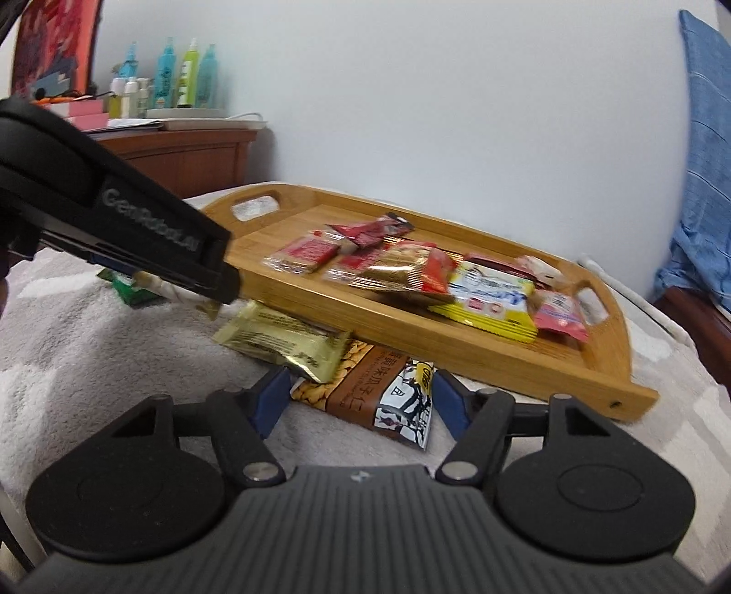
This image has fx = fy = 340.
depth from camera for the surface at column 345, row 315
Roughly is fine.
I'd estimate 19 centimetres.
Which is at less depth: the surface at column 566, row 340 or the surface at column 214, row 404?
Pretty sure it's the surface at column 214, row 404.
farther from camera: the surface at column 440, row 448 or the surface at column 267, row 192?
Looks like the surface at column 267, row 192.
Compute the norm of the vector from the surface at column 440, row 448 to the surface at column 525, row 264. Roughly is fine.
That's roughly 25 centimetres.
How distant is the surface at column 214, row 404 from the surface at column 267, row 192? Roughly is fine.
I get 31 centimetres.
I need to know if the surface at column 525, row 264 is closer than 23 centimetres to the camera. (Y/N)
N
